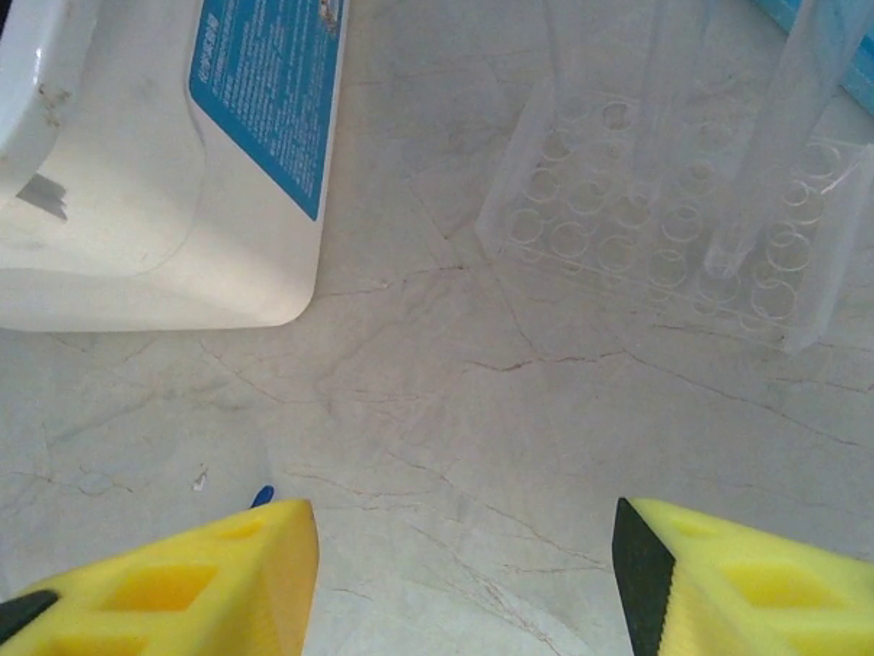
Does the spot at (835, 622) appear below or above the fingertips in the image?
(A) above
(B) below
B
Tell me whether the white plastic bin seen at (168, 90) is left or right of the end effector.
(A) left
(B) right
A
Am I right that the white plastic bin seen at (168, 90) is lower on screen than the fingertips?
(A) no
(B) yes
A
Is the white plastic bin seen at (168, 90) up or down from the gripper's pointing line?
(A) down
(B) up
B
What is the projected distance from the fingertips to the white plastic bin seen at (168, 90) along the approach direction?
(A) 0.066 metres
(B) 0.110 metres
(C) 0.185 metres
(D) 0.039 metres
B
